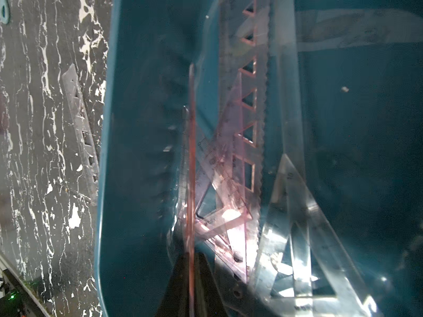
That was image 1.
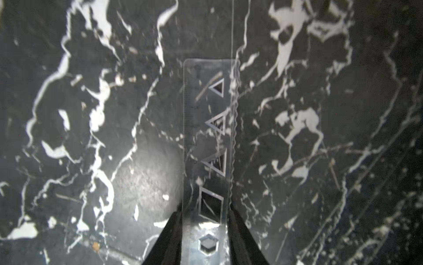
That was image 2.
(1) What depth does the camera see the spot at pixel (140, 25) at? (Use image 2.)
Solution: approximately 8.2 cm
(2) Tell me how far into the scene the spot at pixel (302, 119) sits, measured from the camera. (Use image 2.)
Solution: approximately 8.9 cm
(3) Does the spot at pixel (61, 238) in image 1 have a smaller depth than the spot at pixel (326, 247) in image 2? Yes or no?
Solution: no
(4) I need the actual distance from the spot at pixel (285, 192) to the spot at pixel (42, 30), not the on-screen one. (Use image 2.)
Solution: approximately 17.0 cm
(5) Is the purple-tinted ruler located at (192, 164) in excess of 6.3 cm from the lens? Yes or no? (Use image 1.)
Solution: yes
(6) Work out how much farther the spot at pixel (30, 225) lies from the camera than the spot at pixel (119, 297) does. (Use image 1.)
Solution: approximately 19.2 cm
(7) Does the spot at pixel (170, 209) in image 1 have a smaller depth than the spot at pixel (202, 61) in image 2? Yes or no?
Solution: no
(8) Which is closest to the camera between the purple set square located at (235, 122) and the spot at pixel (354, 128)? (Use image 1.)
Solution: the spot at pixel (354, 128)
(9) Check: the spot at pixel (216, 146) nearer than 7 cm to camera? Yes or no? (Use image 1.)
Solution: no
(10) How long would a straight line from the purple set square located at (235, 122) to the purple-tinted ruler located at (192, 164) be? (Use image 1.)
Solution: approximately 4.5 cm
